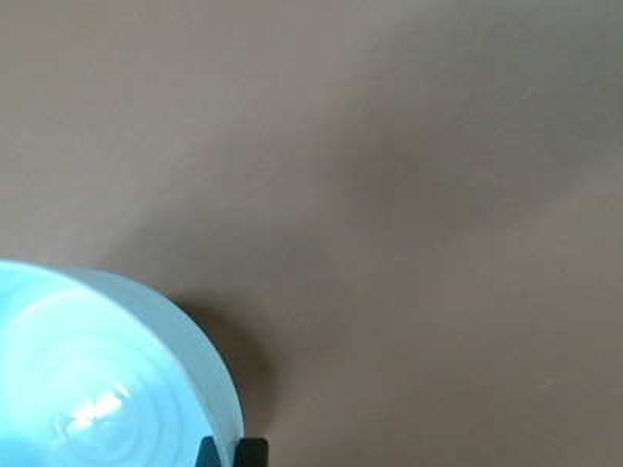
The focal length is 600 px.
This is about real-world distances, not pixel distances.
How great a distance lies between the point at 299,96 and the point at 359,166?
0.052 metres

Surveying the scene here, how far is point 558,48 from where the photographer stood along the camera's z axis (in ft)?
1.037

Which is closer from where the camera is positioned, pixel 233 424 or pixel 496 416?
pixel 233 424

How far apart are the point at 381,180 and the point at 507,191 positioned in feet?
0.227

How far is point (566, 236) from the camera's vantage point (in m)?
0.342

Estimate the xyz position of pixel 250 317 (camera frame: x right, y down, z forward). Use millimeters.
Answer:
(-39, 53, 379)

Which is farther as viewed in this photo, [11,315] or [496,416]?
[496,416]

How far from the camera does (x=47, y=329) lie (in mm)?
180

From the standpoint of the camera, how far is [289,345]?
38.2cm

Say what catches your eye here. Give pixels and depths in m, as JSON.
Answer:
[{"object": "blue bowl", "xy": [6, 419], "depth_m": 0.184}]

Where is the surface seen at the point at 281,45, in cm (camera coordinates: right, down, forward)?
(-1.7, -10.4, 33.6)

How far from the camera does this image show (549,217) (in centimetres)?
34.1

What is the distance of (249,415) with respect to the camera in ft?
1.301

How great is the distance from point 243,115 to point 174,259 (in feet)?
0.332

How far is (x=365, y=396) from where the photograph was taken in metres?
0.384

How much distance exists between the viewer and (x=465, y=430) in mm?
374

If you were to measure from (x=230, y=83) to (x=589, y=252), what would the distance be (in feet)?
0.731
